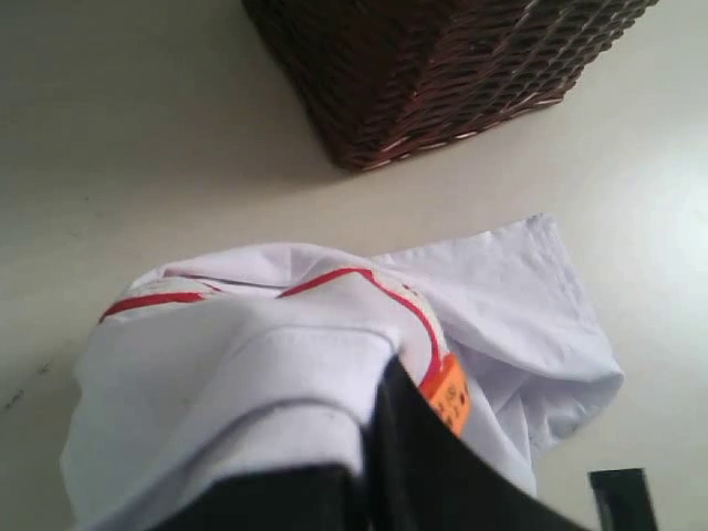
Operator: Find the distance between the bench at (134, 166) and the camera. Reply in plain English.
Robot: Depth: 44.0 cm.
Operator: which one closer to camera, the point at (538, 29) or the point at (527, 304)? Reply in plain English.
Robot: That would be the point at (538, 29).
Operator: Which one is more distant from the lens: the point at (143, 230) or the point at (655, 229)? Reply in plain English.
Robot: My answer is the point at (655, 229).
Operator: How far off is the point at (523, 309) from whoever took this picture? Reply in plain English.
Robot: Somewhere near 46.6 cm.
